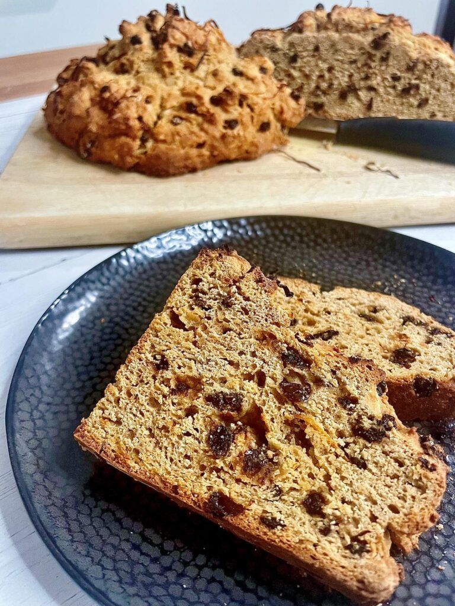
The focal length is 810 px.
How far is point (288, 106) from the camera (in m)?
0.577
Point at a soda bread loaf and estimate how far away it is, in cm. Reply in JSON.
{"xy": [170, 100], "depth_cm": 54.4}
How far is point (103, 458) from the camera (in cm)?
38.5
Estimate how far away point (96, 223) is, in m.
0.522
